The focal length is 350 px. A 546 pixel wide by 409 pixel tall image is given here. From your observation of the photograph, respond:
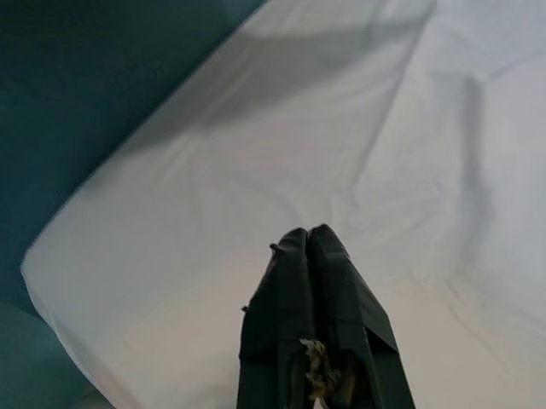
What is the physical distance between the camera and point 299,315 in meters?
0.069

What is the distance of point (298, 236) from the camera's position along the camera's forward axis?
93 millimetres

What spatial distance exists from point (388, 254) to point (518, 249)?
0.065 meters

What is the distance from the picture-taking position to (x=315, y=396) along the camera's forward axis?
0.201ft

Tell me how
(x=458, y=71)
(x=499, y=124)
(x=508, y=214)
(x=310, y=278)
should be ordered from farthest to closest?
1. (x=458, y=71)
2. (x=499, y=124)
3. (x=508, y=214)
4. (x=310, y=278)

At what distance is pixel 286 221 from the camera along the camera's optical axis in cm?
25.0

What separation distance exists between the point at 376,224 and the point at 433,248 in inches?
1.40

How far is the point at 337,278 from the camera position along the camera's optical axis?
0.248ft

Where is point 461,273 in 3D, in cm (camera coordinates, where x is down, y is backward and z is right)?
(4.0, -19.0, 10.4)

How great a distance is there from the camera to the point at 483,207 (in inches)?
7.89

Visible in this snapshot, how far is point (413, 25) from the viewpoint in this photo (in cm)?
38.0

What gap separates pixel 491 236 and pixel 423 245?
3.5 centimetres

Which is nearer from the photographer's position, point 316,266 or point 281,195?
point 316,266

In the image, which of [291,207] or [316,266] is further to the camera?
[291,207]

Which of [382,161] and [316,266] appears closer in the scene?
[316,266]

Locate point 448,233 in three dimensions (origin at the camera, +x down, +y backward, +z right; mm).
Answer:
(19, -200, 102)

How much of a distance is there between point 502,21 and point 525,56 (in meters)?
0.073

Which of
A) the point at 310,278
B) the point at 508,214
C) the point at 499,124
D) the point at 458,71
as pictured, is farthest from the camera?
the point at 458,71

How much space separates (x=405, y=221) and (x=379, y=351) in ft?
0.523

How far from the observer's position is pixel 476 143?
9.24 inches

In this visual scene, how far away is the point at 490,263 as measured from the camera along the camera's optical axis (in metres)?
0.184

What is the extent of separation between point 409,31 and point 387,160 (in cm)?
20.9

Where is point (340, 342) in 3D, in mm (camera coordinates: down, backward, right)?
(26, -63, 13)
